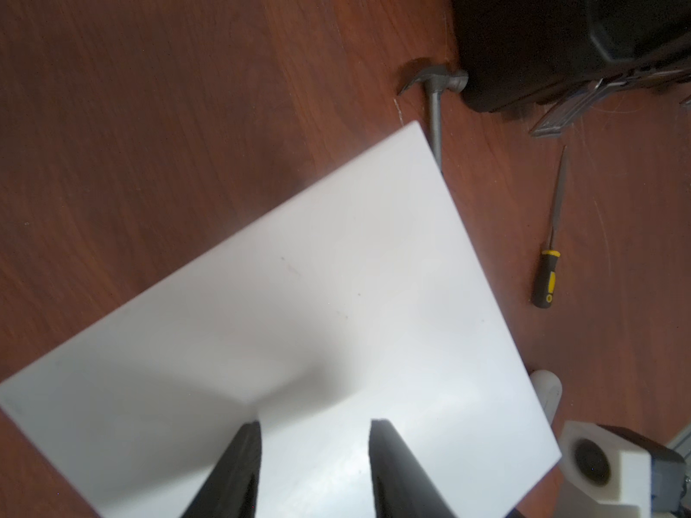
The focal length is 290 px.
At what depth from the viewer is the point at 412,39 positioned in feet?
0.90

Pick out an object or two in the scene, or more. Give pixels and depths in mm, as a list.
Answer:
- yellow-handled screwdriver [547, 273]: 350 mm

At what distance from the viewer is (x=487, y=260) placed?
328mm

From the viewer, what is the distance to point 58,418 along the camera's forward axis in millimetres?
73

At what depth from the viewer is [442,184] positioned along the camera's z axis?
0.385 feet

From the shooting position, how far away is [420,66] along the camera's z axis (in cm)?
28.1

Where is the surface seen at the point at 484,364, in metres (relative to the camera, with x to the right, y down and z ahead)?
(0.060, 0.043, 0.132)

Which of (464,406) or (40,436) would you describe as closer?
(40,436)

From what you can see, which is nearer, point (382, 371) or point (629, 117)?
point (382, 371)

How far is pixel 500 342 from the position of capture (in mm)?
135

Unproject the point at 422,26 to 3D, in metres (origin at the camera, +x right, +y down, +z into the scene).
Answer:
(0.070, -0.202, 0.279)

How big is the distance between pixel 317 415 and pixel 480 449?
0.08 m

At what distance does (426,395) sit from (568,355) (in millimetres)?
368

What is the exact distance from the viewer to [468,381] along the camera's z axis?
5.07 inches

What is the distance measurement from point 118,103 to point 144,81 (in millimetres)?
23

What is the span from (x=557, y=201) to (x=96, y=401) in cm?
43.8

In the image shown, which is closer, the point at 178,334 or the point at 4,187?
the point at 178,334

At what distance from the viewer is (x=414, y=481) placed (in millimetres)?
68
